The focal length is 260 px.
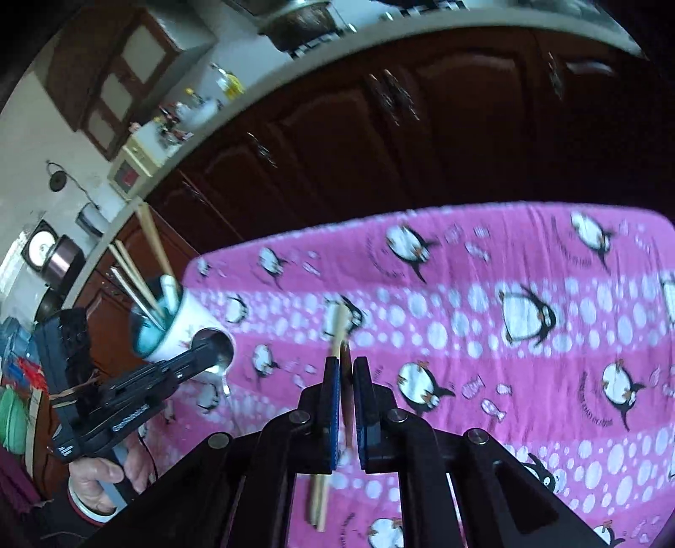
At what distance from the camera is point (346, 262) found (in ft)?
0.939

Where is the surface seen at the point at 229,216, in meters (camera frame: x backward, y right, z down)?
(-0.958, -0.451, -0.343)

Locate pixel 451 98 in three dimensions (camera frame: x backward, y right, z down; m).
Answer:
(-0.423, 0.254, -0.463)

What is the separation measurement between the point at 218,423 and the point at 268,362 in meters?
0.110

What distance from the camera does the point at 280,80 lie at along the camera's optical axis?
0.454 metres

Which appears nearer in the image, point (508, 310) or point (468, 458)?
point (468, 458)

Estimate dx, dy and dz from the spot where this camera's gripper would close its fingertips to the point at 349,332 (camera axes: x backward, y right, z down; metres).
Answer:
(-0.141, 0.009, -0.002)

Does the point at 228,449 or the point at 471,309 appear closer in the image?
the point at 228,449

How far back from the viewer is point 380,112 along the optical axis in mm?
509

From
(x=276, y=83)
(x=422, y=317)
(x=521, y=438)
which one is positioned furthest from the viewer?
(x=276, y=83)

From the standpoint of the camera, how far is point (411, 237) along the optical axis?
0.801 feet

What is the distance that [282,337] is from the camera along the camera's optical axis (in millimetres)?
312

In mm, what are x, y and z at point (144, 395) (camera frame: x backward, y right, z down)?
(-135, -137, 67)

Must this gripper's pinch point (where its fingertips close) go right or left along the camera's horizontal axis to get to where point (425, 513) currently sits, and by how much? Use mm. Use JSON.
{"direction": "right", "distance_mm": 17}

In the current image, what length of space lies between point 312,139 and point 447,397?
2.280ft

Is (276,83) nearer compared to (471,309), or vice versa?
(471,309)

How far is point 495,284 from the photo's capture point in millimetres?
202

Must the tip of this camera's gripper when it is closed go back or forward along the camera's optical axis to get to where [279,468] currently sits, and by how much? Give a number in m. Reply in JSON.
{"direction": "back", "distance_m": 0.073}

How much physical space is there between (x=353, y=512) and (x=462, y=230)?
269 millimetres

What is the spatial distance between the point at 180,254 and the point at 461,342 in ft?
4.448

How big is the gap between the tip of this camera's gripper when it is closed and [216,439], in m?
0.075

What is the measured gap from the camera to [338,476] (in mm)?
190

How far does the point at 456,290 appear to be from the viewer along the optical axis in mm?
224

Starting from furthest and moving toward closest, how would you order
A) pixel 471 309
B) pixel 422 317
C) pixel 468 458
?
pixel 422 317
pixel 471 309
pixel 468 458

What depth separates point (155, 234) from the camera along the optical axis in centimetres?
24.7

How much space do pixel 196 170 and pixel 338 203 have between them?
552 millimetres

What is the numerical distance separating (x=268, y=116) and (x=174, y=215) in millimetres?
747
